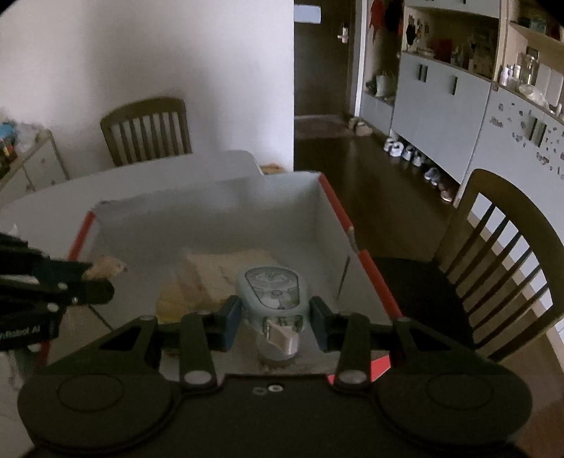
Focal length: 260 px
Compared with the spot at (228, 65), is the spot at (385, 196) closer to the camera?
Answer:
no
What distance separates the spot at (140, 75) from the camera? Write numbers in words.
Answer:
three feet
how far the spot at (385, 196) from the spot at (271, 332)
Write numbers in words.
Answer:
six feet
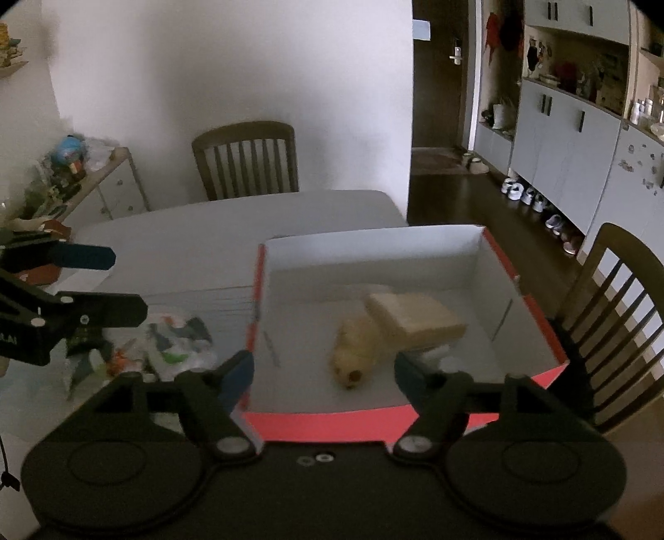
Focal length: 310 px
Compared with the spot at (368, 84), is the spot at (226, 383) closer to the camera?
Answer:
yes
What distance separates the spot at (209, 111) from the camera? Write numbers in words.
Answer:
four feet
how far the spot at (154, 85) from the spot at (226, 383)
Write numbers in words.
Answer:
five feet
